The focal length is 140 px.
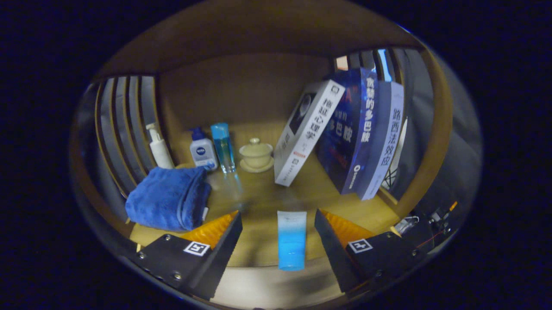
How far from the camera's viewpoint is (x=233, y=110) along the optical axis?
1.126ft

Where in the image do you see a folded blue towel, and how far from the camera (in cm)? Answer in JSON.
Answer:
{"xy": [168, 198], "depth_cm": 17.0}

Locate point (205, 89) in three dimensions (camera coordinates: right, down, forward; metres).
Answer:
(-0.198, -0.221, 0.293)

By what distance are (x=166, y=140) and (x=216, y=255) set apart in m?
0.435

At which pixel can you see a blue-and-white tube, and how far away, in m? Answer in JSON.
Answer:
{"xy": [292, 239], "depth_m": 0.157}

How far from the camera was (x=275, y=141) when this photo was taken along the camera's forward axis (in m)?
0.414

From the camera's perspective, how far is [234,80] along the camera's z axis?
0.982 ft

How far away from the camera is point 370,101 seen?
6.35 inches

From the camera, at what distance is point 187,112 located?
31.4 cm

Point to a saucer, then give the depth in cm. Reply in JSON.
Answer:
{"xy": [257, 170], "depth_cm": 32.7}

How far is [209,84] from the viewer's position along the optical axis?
28.9 cm

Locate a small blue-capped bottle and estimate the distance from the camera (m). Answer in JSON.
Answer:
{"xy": [202, 151], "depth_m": 0.316}

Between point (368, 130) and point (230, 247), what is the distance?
24.7 centimetres

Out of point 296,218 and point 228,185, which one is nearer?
point 296,218

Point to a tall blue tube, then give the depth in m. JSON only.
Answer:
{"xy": [223, 147], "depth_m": 0.308}

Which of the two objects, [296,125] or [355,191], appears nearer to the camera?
[355,191]

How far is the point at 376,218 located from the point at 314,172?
0.623 ft

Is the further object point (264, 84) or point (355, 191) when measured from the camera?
point (264, 84)

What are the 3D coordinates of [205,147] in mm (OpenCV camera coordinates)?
(-181, -40, 313)

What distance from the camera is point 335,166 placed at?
10.99 inches

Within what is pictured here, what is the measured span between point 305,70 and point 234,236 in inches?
17.32

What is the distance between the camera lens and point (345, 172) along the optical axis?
0.783 ft

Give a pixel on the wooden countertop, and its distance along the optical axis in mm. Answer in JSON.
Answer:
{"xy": [258, 193], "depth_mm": 272}
